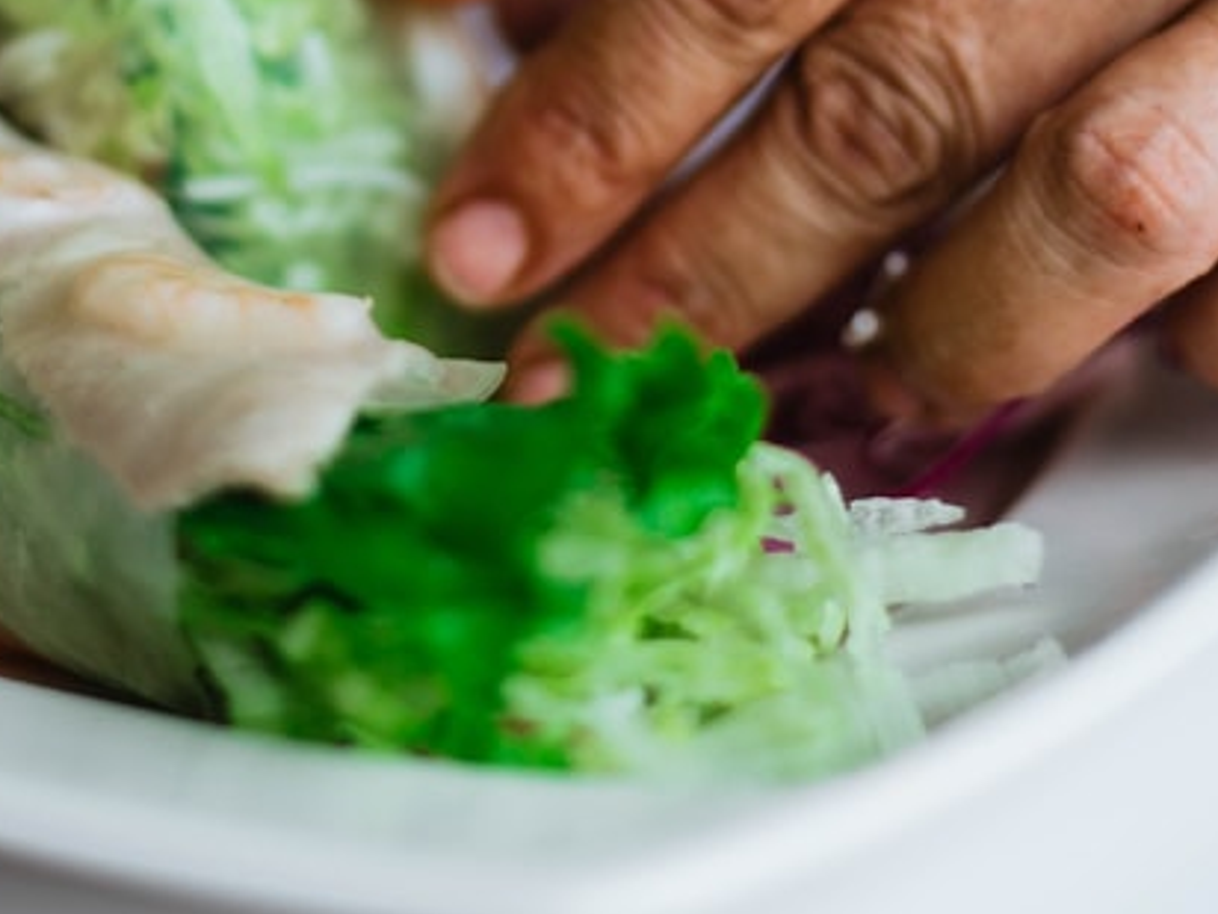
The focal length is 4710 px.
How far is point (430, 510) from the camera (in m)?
0.46
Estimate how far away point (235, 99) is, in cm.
59.4
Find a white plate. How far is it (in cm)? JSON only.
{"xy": [187, 788], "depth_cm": 44.9}
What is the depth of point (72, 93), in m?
0.59
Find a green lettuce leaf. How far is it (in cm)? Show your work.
Location: (557, 587)
Opposite edges: (184, 581), (876, 604)
Apparent size = sqrt((876 - 184)^2 + (604 - 581)^2) = 692 px
Physical size ≈ 6.9 cm
Distance = focal length * physical size / apparent size = 4710 * 6.9 / 692 = 47.0 cm
